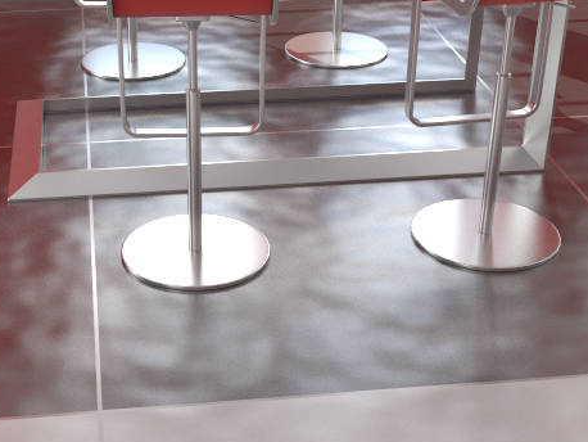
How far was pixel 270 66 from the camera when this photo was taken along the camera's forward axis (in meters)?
4.51

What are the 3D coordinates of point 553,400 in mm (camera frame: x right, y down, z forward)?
(587, 406, 2632)

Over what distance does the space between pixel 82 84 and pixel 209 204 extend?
3.68 feet

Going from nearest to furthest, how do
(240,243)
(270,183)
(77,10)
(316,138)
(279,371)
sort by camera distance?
(279,371), (240,243), (270,183), (316,138), (77,10)

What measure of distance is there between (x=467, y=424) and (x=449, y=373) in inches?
7.6

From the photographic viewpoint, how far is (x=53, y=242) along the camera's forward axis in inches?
126

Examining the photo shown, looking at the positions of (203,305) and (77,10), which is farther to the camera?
(77,10)

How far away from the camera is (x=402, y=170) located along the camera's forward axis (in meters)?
3.64

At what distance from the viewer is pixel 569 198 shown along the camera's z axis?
3539 mm

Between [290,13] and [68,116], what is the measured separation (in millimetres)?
1450

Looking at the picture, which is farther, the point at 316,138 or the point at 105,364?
the point at 316,138

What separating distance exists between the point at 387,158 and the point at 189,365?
123 cm

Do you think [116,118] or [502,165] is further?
[116,118]

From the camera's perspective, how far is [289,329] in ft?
9.36

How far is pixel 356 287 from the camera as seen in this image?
304 centimetres

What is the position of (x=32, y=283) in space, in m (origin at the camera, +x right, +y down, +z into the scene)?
(-0.70, 0.17, 3.01)

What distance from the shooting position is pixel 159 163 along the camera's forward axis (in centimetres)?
369

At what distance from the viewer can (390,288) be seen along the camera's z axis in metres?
3.04

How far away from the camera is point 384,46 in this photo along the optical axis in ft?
15.4

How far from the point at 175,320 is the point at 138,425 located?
1.40 ft

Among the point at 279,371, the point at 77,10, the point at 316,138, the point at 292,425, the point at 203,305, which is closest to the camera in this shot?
the point at 292,425

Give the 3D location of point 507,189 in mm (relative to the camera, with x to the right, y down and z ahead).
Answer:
(658, -97, 3584)

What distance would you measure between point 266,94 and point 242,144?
393 millimetres
